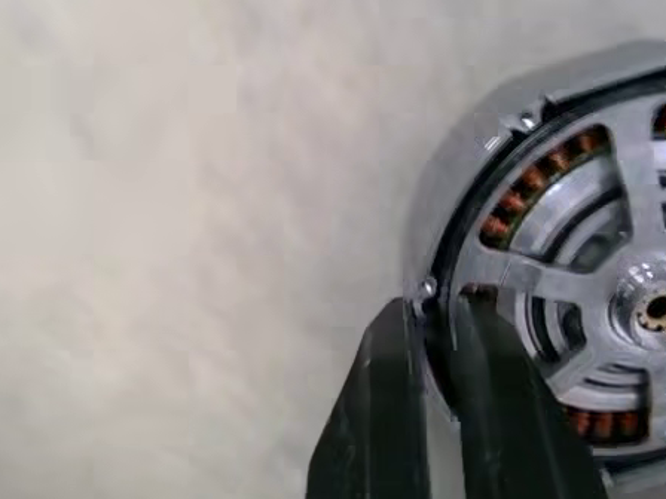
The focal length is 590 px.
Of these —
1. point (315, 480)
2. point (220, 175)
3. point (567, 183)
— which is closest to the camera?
point (315, 480)

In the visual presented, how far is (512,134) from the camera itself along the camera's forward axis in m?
0.089

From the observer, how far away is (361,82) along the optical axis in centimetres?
12.5

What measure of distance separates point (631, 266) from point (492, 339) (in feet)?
0.095

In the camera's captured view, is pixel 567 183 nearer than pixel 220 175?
Yes

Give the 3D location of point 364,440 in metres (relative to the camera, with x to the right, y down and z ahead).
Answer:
(0.004, 0.022, 0.067)

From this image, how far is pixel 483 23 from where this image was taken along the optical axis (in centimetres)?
12.3

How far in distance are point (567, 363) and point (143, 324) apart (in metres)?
0.091

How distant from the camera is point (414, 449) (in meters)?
0.066

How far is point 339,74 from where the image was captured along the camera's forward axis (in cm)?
12.5

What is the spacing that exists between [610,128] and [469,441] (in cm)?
5.2

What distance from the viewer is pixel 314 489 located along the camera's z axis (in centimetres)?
6.6

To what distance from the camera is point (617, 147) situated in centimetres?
8.8

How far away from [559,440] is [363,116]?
8.1cm

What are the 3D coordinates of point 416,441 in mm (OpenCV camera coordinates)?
(10, 22, 67)

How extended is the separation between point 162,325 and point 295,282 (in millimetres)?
32

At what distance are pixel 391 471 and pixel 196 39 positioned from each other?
0.316ft

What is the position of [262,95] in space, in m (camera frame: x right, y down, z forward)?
(-0.015, -0.033, 0.125)

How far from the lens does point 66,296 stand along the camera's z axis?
13.4 centimetres

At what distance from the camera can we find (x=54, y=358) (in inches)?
5.41

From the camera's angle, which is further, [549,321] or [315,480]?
[549,321]

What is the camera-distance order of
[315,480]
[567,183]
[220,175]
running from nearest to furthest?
[315,480]
[567,183]
[220,175]

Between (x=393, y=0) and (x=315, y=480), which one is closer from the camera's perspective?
(x=315, y=480)
